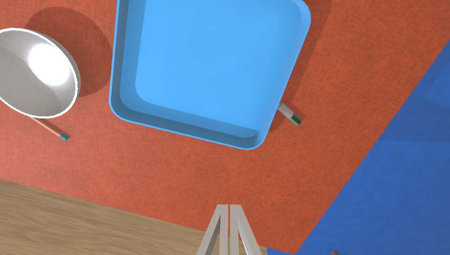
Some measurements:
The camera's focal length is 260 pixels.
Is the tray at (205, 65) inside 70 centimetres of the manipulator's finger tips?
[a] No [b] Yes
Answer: [b]
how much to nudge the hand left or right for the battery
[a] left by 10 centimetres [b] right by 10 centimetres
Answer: [b]
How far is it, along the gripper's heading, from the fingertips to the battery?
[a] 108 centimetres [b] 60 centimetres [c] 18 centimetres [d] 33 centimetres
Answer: [d]
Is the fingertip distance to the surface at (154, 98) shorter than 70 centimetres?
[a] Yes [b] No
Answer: [a]
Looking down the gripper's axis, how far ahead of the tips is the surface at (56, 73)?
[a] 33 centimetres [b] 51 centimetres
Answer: [a]
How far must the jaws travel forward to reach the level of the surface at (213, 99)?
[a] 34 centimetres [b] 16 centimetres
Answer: [a]
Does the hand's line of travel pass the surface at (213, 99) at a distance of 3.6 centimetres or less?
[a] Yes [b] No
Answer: [b]
